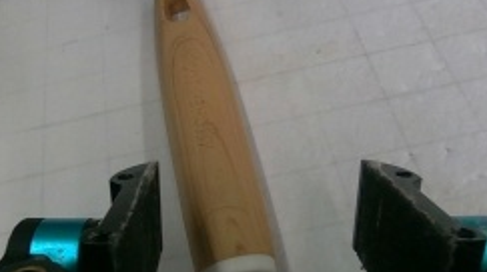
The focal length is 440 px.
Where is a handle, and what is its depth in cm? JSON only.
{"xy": [221, 199], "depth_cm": 11.6}
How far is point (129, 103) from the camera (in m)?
0.160
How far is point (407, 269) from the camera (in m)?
0.077
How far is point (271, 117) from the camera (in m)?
0.148
